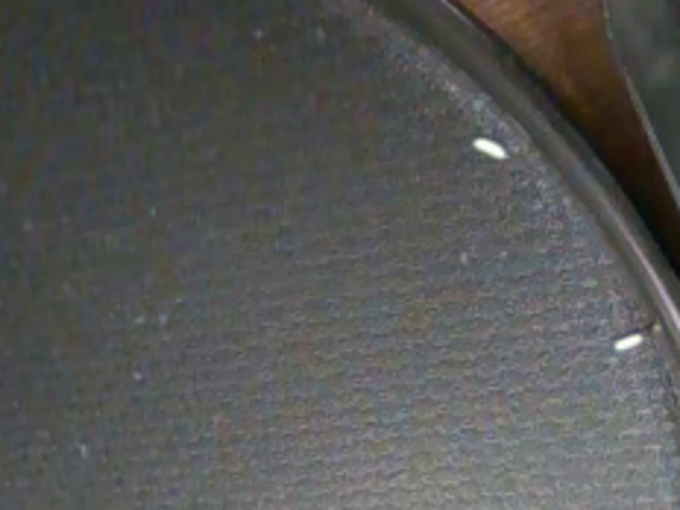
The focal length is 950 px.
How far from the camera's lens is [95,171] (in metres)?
0.237

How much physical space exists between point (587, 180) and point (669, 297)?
0.029 metres

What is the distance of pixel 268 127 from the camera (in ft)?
0.710

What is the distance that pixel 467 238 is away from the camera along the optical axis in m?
0.208

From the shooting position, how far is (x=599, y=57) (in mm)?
183

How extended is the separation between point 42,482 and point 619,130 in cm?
18.5

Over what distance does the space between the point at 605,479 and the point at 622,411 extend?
1.9cm

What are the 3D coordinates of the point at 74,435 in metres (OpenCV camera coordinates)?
(-0.067, 0.047, 0.269)

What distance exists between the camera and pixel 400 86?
0.662ft

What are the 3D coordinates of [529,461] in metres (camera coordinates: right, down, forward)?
(0.045, 0.049, 0.221)

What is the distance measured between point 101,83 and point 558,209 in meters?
0.106

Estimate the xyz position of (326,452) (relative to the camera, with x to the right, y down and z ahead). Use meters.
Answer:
(-0.002, 0.049, 0.241)

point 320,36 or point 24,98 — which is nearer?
point 320,36

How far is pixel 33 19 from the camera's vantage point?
0.229 meters

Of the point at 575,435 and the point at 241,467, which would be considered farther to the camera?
the point at 241,467

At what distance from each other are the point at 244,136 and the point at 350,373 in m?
0.060

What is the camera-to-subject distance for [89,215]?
0.795 feet

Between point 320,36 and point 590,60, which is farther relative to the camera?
point 320,36

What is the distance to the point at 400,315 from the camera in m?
0.220

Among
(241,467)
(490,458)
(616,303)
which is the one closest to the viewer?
(616,303)

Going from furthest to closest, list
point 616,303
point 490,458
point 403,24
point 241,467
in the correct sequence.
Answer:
point 241,467 > point 490,458 > point 616,303 > point 403,24

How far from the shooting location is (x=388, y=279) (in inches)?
8.60

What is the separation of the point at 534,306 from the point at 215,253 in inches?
2.99
